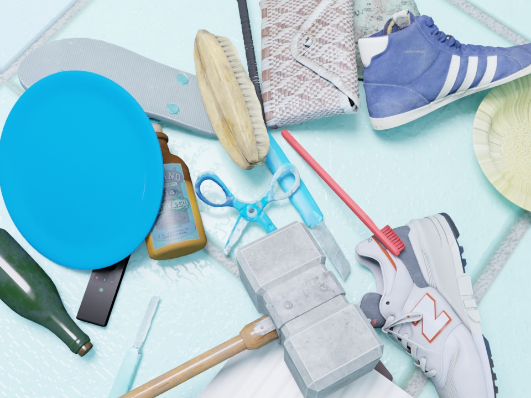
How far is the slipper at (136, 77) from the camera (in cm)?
64.0
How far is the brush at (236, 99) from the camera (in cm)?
60.6
